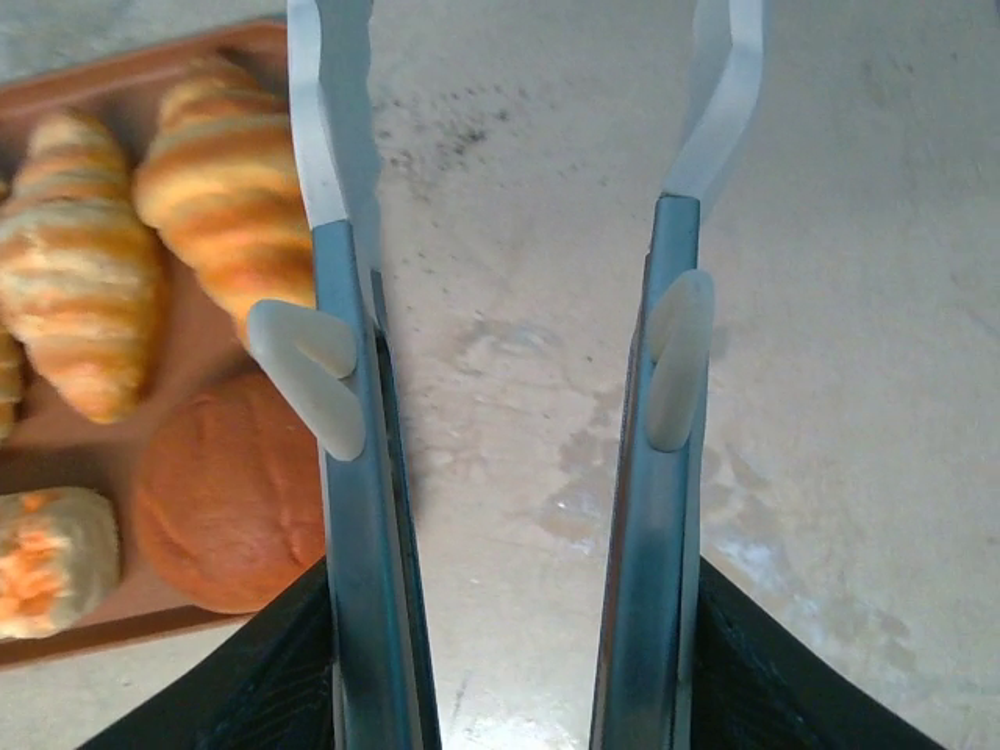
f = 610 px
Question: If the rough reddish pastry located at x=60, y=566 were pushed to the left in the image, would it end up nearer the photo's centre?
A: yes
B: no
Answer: B: no

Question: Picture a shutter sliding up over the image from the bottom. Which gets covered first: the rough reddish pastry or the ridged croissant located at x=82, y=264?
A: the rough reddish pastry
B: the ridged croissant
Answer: A: the rough reddish pastry

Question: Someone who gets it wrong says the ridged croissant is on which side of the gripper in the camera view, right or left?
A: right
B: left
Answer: A: right

